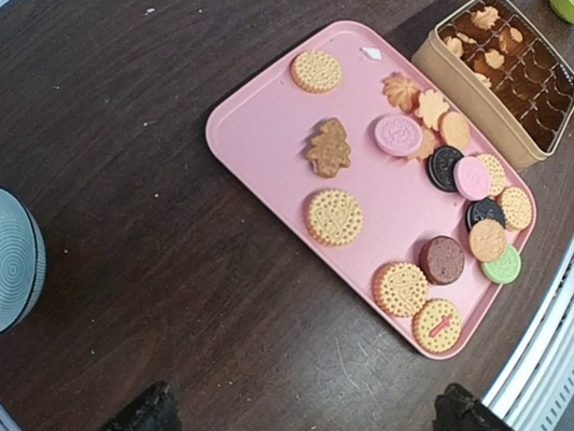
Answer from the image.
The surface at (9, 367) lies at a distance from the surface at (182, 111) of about 28.0 cm.
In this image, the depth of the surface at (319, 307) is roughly 29.0 cm.
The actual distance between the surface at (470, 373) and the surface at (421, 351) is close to 7.3 cm.
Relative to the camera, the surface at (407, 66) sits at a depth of 34.8 cm.
